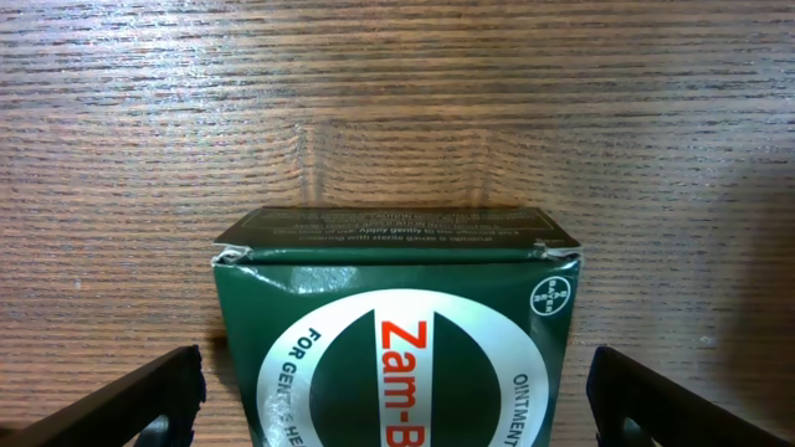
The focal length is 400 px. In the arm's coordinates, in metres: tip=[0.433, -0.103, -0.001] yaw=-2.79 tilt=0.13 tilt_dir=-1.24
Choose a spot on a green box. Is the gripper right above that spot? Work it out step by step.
Green box: pixel (398, 335)
Where the gripper would land: (396, 367)
Offset right in the picture ≈ 0.000 m
Offset up in the picture ≈ 0.021 m
Picture right, in the arm's axes = (cos(yaw), sin(yaw)) = (cos(-2.79), sin(-2.79)) = (-0.939, -0.344)
Picture up, in the arm's axes = (-sin(yaw), cos(yaw)) = (0.344, -0.939)
Move = offset right · picture right + offset up · picture up = 0.000 · (-0.939, -0.344) + 0.021 · (0.344, -0.939) = (0.007, -0.020) m
Target = tip + move = (0.433, -0.103) + (0.007, -0.020) = (0.440, -0.123) m
Length of the move = √(0.007² + (-0.020)²) = 0.021 m
Lined up (within 0.02 m)? 0.021 ≥ 0.02, so no
